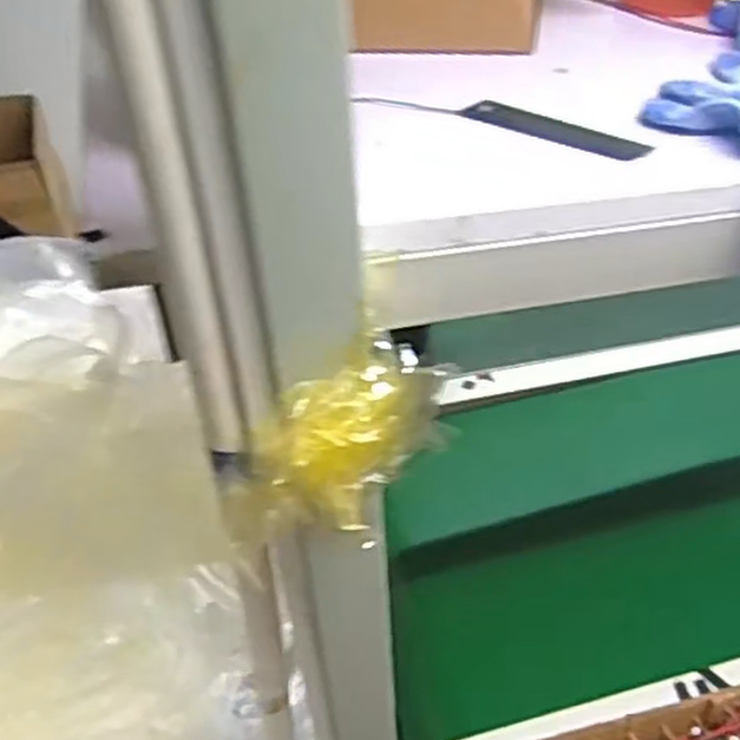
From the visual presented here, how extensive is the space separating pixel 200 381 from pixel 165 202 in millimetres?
86

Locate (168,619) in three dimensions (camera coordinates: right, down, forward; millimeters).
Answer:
(-145, 184, 660)

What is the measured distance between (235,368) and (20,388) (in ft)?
1.39

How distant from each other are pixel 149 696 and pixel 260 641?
0.18 meters

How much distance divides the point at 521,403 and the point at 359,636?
57.3 cm

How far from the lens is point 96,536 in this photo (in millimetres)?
694

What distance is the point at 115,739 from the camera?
658mm

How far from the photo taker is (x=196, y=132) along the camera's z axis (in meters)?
0.31

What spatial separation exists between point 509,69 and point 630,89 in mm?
72

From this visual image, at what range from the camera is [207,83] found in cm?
29.5

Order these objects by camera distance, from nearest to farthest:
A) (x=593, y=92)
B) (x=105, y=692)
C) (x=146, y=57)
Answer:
(x=146, y=57) < (x=593, y=92) < (x=105, y=692)

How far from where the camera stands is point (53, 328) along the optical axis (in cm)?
89.6

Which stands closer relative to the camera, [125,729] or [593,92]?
[593,92]

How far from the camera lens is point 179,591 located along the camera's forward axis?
0.67m

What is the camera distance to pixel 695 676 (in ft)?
2.45

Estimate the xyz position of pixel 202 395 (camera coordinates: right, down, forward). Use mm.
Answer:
(-69, 12, 388)

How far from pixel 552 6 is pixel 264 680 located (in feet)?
1.57

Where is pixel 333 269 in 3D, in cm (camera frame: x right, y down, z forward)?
(-1.2, -3.7, 34.2)

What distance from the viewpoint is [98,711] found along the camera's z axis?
0.65m

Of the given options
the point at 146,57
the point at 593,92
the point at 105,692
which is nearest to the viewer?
the point at 146,57

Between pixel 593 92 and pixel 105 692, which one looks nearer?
pixel 593 92

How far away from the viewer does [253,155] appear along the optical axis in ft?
1.01

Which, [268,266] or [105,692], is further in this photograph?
[105,692]
